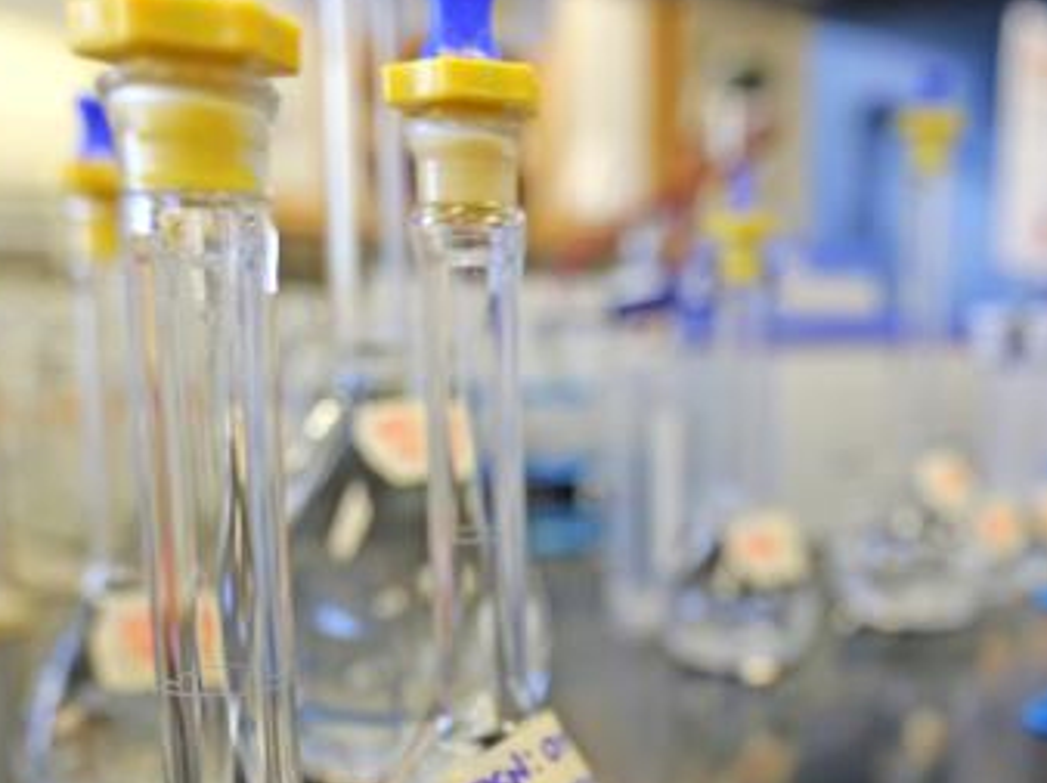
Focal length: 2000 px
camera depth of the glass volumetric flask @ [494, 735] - 33.6 cm
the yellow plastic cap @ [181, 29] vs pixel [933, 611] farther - Pixel [933, 611]
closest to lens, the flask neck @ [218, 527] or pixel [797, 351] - The flask neck @ [218, 527]
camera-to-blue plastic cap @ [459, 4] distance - 28.8 cm
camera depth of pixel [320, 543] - 47.1 cm
